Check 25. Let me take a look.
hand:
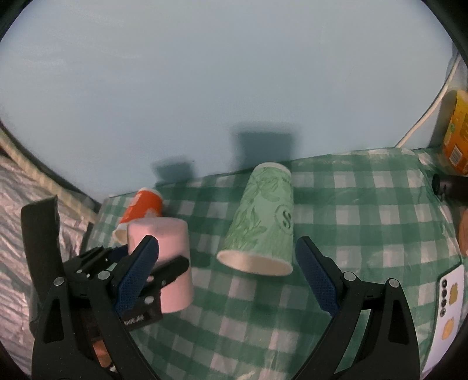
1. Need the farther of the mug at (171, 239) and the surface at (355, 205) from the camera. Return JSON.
{"answer": "surface at (355, 205)"}
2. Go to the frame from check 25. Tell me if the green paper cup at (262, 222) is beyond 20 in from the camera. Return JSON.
{"answer": false}
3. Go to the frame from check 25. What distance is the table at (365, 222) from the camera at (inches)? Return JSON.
{"answer_in": 7.4}
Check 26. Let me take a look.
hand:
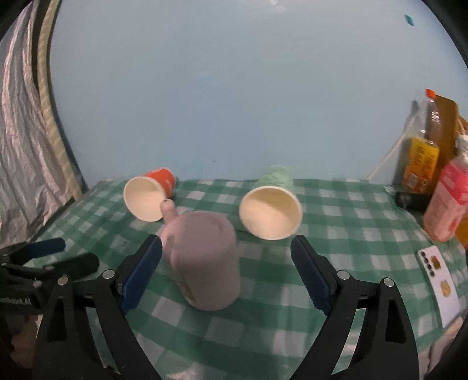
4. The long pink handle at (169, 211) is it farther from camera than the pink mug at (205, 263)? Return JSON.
{"answer": true}
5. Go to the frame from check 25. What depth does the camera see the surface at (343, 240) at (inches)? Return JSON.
{"answer_in": 7.5}
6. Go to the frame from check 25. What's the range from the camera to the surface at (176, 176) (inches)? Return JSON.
{"answer_in": 14.7}
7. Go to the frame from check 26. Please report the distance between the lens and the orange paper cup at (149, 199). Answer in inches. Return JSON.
{"answer_in": 12.8}
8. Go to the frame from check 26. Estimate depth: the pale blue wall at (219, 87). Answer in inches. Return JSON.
{"answer_in": 12.5}
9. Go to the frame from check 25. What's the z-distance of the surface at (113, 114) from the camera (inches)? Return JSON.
{"answer_in": 9.5}
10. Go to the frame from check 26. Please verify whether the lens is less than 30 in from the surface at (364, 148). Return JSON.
{"answer": true}
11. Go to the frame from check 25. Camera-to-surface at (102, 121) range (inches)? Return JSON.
{"answer_in": 9.9}
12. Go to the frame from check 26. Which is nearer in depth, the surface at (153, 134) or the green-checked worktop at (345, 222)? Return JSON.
{"answer": "green-checked worktop at (345, 222)"}
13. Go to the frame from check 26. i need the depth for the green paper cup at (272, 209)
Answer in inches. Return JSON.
{"answer_in": 11.5}
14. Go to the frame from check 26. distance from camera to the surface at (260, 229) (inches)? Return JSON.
{"answer_in": 10.3}
